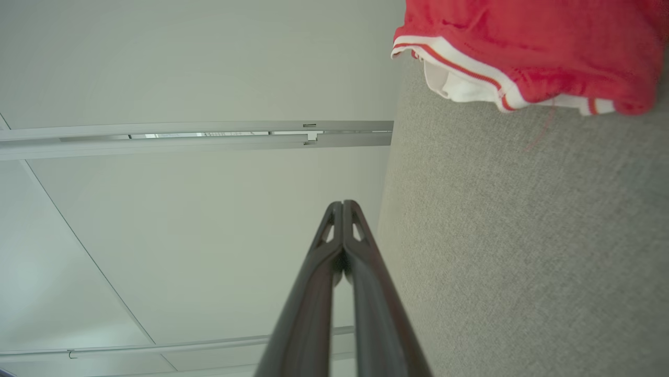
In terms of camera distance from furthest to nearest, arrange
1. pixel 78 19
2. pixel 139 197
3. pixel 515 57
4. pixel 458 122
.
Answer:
pixel 139 197 → pixel 78 19 → pixel 458 122 → pixel 515 57

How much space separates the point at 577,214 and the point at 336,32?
53.9 cm

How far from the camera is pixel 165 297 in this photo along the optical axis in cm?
89.0

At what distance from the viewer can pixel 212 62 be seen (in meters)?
0.541

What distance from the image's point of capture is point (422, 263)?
290 mm

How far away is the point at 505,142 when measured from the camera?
0.167m

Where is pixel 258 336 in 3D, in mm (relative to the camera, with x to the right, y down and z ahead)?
(-314, 629, 1075)

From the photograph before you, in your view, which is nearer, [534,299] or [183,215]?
[534,299]

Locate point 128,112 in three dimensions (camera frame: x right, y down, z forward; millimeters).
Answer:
(-471, -174, 575)

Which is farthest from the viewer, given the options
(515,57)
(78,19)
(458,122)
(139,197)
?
(139,197)

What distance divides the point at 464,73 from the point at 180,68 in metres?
0.600

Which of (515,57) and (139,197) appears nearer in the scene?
(515,57)

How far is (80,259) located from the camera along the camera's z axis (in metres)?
0.771

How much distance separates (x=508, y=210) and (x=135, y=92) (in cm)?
71.7

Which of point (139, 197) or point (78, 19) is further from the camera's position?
point (139, 197)

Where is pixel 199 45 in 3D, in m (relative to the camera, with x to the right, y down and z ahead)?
(-0.277, -0.297, 0.523)

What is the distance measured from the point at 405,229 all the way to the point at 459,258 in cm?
12.1

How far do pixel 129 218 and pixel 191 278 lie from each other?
0.921 feet

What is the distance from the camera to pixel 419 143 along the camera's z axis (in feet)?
0.946

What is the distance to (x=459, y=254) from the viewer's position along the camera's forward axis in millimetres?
221

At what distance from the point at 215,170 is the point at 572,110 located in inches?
27.07

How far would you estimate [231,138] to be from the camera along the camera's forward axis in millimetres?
626

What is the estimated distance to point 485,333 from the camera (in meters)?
0.190
